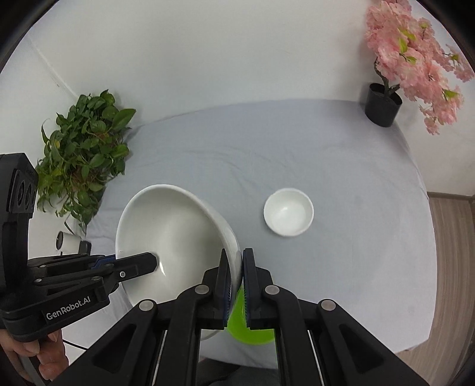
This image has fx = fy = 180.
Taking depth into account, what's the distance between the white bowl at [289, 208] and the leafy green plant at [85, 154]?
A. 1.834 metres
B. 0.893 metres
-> B.
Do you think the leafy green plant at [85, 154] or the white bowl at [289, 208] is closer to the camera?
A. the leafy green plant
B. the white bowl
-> B.
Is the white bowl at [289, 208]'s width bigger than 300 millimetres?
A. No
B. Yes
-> A.
